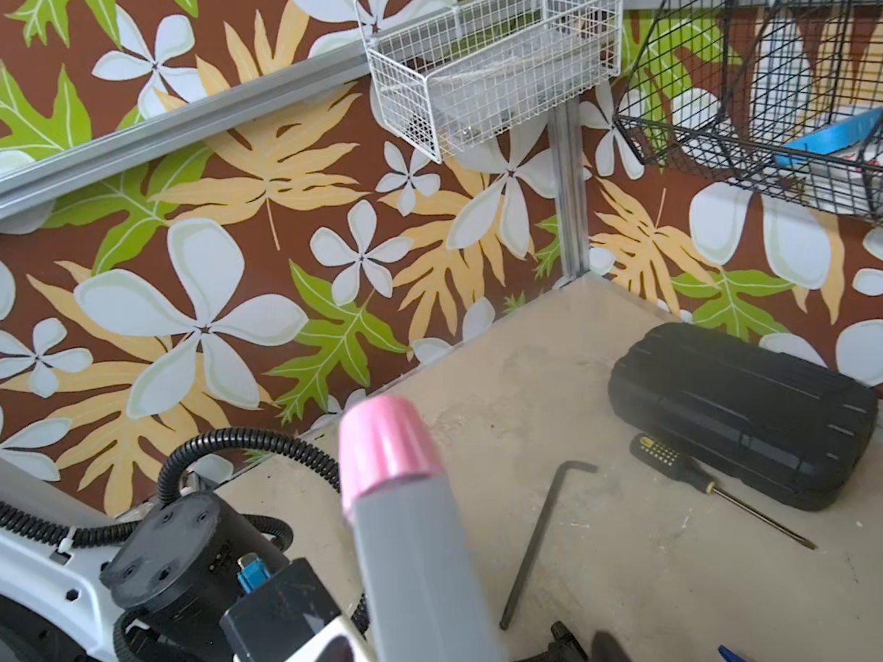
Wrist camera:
**Would the screwdriver @ <654, 452> be cut away before the middle if you cropped the photo bit by bit from its right side?**
Yes.

**If I add a logo on one half, which half makes it overlap the black case @ <761, 413>, right or left?**
Right.

